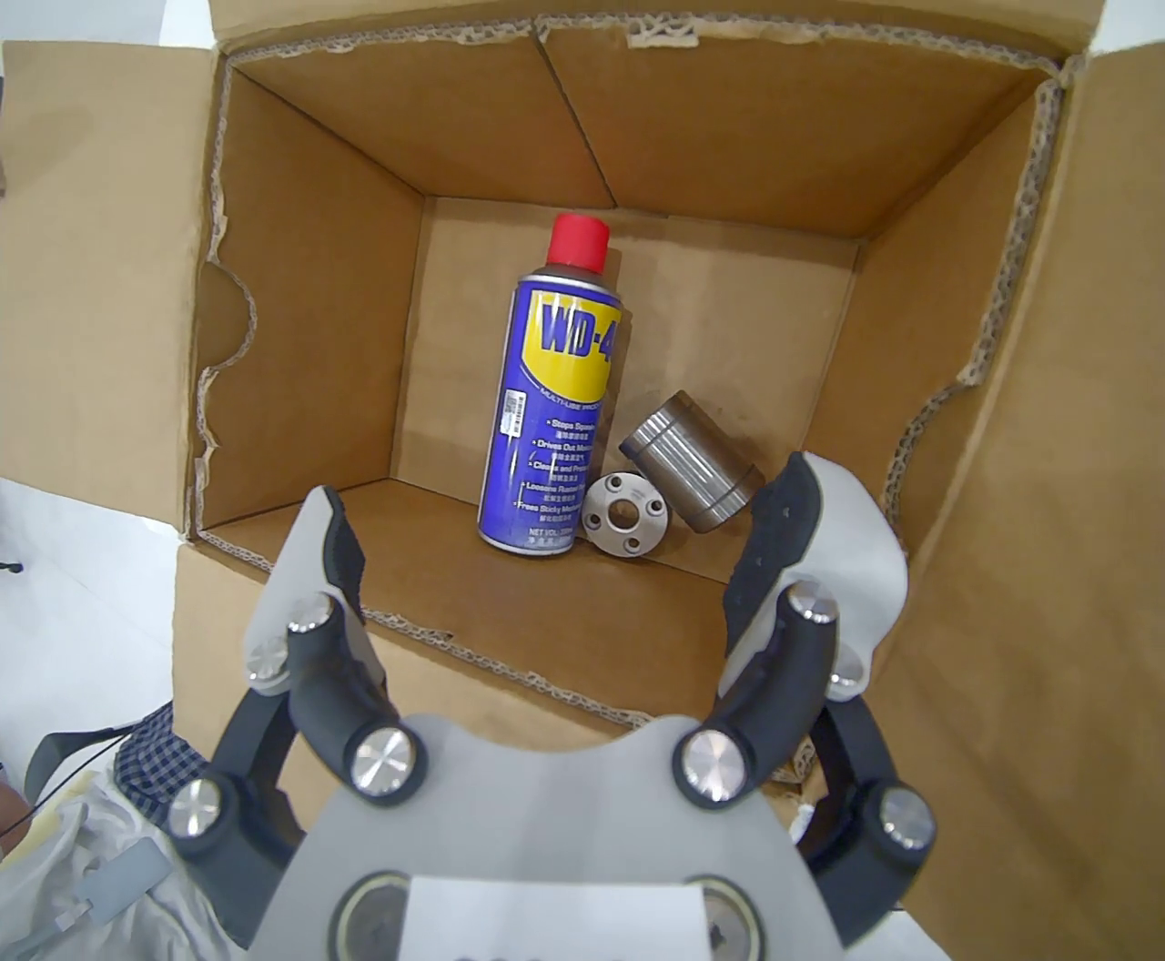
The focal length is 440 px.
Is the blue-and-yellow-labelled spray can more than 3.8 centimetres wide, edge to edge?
yep
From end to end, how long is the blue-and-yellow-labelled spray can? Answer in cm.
19.6 centimetres
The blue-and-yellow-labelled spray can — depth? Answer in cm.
24.1 centimetres
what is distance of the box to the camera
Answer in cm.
24.0 centimetres
